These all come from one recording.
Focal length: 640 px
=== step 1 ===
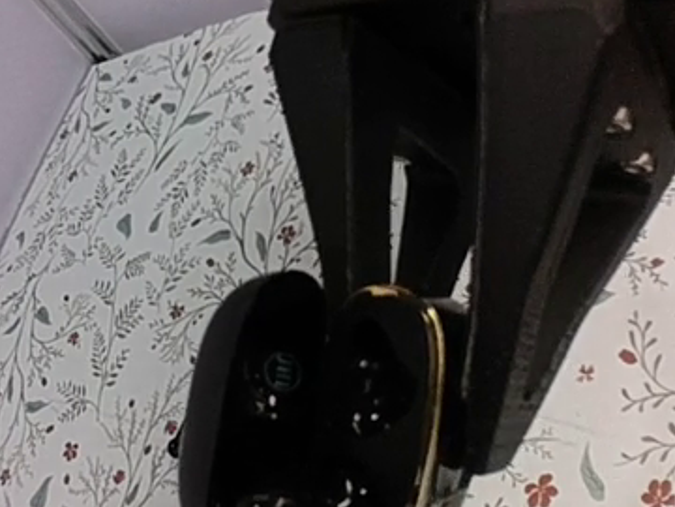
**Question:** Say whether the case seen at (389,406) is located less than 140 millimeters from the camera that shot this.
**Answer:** yep

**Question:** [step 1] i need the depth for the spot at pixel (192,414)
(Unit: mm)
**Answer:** 103 millimeters

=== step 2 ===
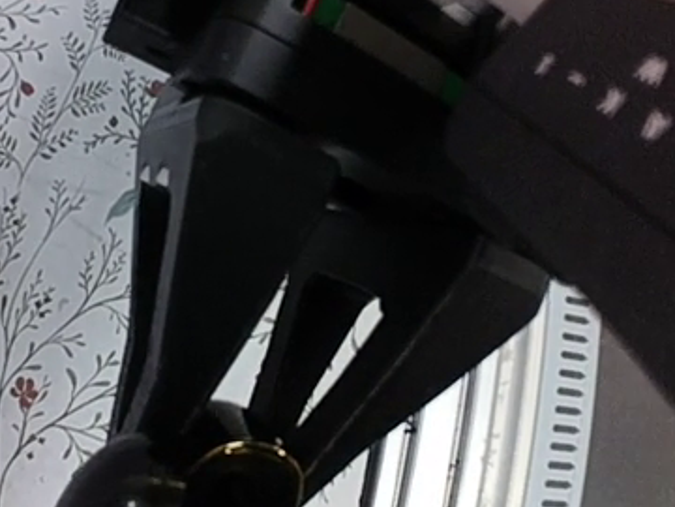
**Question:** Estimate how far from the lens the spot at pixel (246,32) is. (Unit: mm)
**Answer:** 79 millimeters

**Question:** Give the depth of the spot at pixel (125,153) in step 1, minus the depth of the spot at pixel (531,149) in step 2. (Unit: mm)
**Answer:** 591 millimeters

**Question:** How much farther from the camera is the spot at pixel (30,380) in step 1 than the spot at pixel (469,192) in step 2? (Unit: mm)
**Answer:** 423 millimeters

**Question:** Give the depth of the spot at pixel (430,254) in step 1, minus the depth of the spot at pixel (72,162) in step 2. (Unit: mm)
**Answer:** -201 millimeters

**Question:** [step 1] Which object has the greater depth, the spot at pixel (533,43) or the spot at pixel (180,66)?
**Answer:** the spot at pixel (180,66)

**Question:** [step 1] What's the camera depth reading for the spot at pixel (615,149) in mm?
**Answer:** 106 millimeters

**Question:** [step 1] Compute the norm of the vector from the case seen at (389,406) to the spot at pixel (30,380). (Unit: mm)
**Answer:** 513 millimeters

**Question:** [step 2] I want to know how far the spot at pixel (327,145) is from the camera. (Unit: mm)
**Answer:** 89 millimeters

